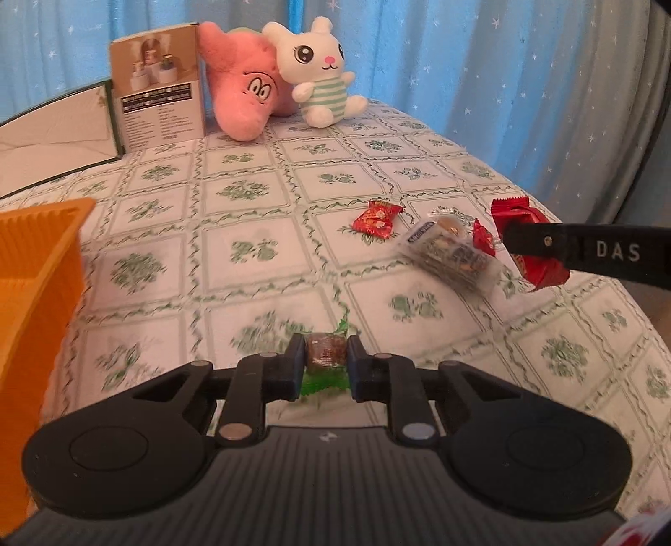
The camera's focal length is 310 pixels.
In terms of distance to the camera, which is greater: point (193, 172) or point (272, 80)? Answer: point (272, 80)
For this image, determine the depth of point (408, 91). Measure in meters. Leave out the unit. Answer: 0.673
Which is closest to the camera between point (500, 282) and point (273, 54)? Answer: point (500, 282)
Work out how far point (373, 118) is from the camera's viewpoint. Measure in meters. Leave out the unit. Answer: 0.506
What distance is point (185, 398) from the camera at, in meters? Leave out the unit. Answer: 0.070
